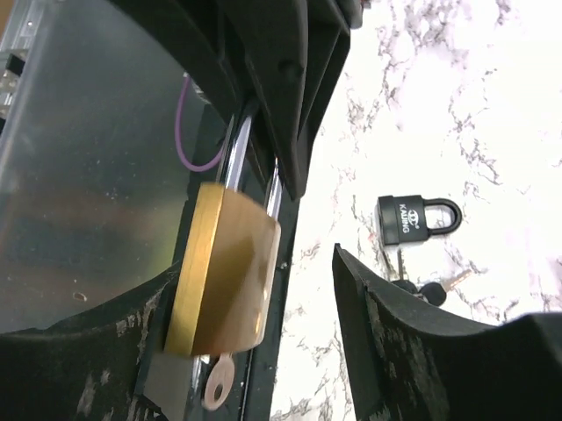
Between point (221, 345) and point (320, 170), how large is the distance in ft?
1.17

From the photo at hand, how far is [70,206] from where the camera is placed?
1.714 ft

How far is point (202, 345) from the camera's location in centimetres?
9.6

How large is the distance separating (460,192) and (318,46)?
0.32 meters

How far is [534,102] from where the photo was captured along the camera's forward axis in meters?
0.40

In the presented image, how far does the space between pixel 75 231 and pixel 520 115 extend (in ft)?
2.02

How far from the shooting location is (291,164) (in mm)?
152

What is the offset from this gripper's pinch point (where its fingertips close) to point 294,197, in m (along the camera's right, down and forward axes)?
(0.012, -0.027, 0.025)

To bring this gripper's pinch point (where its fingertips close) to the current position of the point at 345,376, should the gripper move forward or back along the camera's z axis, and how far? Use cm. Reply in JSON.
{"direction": "forward", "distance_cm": 23.0}

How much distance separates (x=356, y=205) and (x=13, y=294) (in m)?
0.52

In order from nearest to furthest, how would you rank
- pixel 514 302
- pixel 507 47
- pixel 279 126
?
pixel 279 126, pixel 514 302, pixel 507 47

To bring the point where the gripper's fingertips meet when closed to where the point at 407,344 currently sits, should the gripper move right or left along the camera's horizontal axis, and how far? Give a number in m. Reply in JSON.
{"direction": "right", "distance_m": 0.027}

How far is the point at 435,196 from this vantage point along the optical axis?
40.0 cm

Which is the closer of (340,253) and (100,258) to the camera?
(340,253)

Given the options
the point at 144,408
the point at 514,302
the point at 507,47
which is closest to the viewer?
the point at 144,408

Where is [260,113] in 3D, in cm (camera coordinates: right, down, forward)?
(-0.9, -3.8, 13.1)

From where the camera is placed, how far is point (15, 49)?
2.068 ft

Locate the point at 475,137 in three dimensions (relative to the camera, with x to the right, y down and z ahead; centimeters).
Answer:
(22.7, -8.9, 40.4)

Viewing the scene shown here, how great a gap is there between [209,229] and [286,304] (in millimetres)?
330

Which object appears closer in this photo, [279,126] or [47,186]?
[279,126]

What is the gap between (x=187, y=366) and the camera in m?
0.11

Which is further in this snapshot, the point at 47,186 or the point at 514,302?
the point at 47,186

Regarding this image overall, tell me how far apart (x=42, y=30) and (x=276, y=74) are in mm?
748

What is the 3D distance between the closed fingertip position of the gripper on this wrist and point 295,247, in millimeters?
279

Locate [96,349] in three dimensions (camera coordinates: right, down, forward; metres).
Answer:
(-0.033, 0.024, 0.060)

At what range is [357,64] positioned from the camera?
46.3 cm

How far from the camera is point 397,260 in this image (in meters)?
0.39
